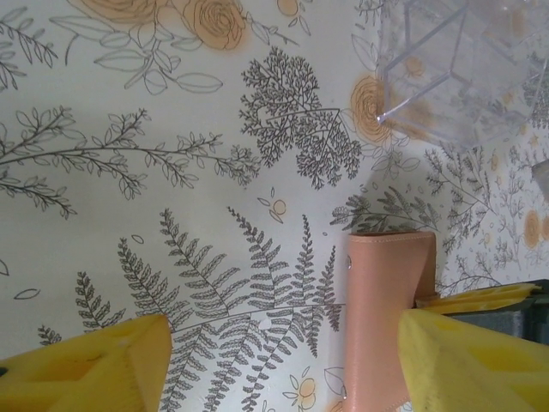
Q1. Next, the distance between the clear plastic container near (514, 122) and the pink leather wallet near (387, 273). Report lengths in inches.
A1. approximately 9.2 inches

